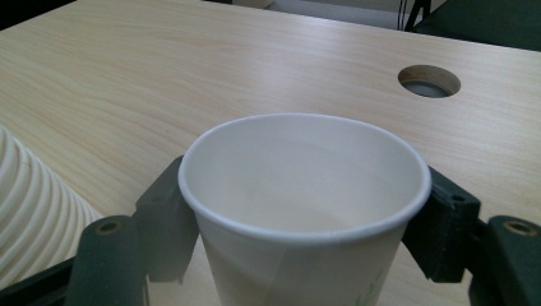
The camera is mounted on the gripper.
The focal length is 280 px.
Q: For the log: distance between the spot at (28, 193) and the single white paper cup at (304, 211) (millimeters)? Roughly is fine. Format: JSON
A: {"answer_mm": 97}
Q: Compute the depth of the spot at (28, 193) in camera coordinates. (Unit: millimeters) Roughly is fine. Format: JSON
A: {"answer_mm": 91}
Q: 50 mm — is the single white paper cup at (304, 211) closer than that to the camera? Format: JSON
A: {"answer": false}
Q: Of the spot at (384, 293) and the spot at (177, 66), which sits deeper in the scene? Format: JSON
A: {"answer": "spot at (177, 66)"}
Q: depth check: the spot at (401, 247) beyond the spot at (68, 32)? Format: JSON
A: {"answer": false}
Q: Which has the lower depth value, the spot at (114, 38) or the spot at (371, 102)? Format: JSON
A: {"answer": "spot at (371, 102)"}
